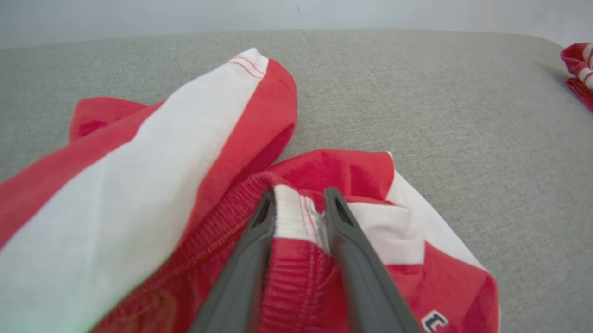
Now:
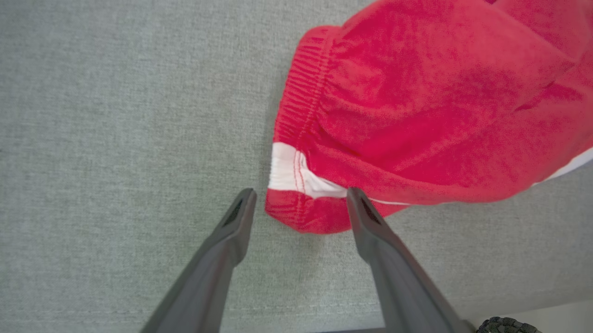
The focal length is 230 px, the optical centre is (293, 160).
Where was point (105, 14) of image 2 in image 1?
out of view
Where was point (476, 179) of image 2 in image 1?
out of view
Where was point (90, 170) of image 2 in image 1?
out of view
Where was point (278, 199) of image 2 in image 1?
moved
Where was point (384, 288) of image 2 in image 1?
on the gripper
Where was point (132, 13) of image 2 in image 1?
out of view
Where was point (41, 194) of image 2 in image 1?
out of view
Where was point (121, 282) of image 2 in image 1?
out of view
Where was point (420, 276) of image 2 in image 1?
on the gripper
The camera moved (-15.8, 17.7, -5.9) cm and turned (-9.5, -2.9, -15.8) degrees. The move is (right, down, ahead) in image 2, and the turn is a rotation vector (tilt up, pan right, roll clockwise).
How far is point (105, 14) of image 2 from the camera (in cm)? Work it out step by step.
Same point in image 1: out of view, so can't triangulate
Depth ≈ 11.9 cm
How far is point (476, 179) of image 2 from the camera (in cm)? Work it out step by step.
Same point in image 1: out of view, so can't triangulate
Depth ≈ 11.3 cm
